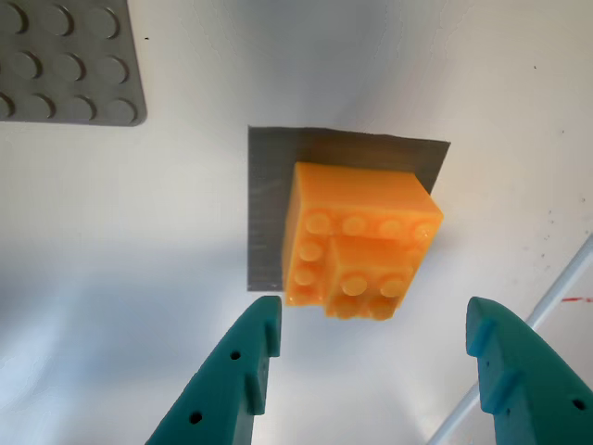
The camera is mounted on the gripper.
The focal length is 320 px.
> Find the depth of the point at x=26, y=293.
Maybe 0.083 metres.
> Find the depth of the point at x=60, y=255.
Maybe 0.077 metres.
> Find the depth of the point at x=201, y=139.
Maybe 0.065 metres.
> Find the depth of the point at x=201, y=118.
Maybe 0.062 metres.
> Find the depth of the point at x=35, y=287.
Maybe 0.082 metres.
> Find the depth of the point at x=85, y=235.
Maybe 0.075 metres.
